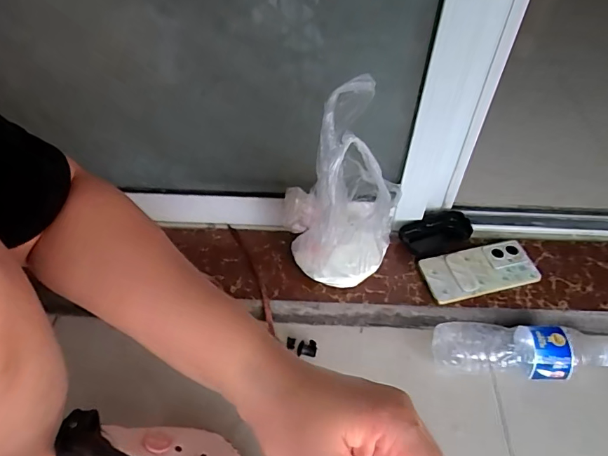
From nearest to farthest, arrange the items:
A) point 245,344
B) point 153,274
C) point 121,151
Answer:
point 245,344 < point 153,274 < point 121,151

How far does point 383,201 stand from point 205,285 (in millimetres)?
284

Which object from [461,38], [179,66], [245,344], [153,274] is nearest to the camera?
[245,344]

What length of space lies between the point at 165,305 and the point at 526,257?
54.1 centimetres

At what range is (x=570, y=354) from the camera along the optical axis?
1.720ft

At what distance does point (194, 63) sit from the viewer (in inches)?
19.78

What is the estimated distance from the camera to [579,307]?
590 mm

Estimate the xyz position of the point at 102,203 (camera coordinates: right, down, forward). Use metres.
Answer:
(-0.147, -0.018, 0.320)

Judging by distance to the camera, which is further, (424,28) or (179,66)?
(179,66)

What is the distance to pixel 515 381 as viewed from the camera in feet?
1.73

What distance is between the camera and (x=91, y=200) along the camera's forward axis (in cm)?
32.1

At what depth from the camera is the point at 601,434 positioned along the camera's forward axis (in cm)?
52.2

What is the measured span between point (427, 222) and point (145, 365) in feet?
1.46

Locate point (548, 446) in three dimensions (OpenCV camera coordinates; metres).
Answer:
(0.285, 0.255, 0.501)

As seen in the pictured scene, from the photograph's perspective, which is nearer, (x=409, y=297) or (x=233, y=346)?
(x=233, y=346)

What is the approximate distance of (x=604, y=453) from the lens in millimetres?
512

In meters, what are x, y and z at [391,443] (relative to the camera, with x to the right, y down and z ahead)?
(0.042, 0.104, 0.210)

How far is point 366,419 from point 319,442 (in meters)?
0.03

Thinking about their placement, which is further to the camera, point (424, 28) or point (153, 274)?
point (424, 28)

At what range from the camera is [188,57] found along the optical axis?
49.7 centimetres

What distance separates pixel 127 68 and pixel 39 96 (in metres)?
0.13

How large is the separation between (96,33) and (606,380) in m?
0.75

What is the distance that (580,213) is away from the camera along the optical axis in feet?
2.26
